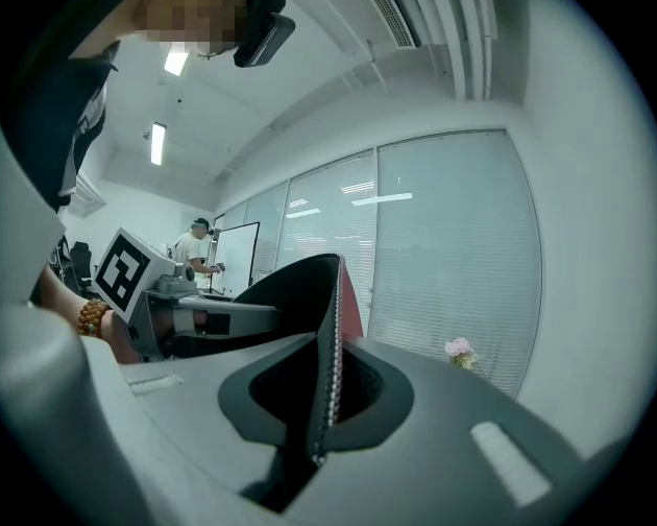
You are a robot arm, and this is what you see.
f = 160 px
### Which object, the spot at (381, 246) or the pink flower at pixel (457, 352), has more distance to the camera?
The spot at (381, 246) sits farther back.

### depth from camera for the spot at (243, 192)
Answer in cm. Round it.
Approximately 254 cm.

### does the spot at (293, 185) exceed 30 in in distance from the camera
Yep

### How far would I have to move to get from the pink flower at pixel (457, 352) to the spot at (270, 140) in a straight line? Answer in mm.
approx 3453 mm

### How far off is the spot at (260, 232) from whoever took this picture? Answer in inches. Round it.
Roughly 78 in.

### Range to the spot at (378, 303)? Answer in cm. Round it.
103 cm or so.

